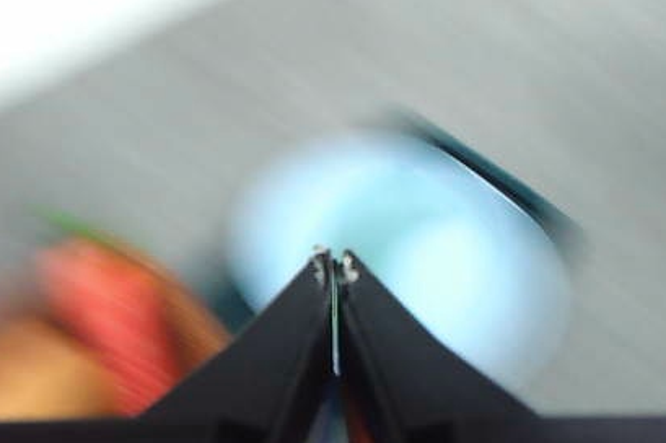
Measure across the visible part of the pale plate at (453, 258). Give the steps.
Actual size ~ 26.2 cm
Edge pixels: (244, 195), (568, 293)
Size in pixels = sqrt((568 - 244)**2 + (293 - 195)**2) = 338 px
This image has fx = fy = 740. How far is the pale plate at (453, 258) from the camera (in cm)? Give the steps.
Depth = focal length * actual size / size in pixels = 740 * 26.2 / 338 = 57.4 cm
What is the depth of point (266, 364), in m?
0.090
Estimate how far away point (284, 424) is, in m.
0.083
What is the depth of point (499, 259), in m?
0.549
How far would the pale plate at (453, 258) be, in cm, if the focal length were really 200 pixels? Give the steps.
Depth = focal length * actual size / size in pixels = 200 * 26.2 / 338 = 15.5 cm
